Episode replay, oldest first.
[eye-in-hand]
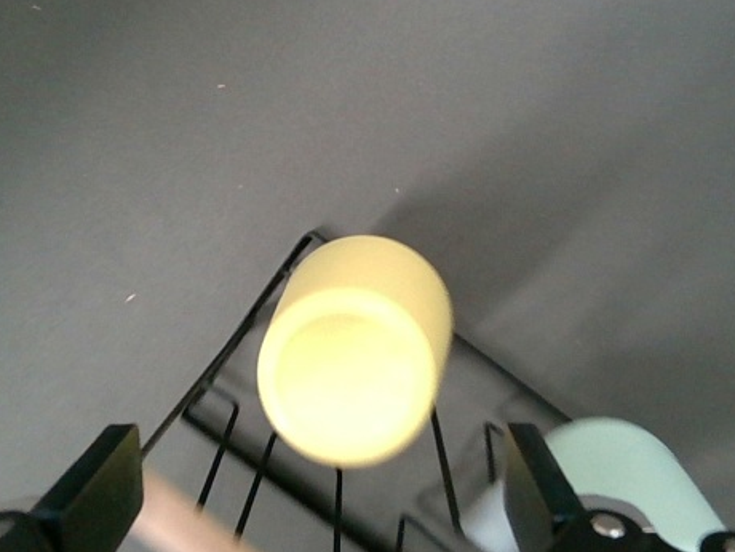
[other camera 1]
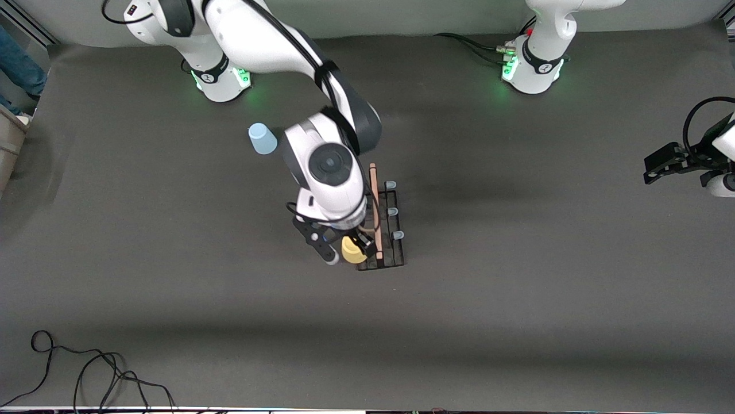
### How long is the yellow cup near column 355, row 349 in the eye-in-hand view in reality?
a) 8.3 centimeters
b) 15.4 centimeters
a

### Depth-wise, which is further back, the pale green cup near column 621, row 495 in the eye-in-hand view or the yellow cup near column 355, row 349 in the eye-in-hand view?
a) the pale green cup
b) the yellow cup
a

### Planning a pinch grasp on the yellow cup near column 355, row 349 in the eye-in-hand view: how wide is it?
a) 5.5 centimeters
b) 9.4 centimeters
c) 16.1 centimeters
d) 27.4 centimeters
a

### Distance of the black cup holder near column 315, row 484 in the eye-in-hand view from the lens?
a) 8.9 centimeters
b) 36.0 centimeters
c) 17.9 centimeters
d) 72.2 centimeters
b

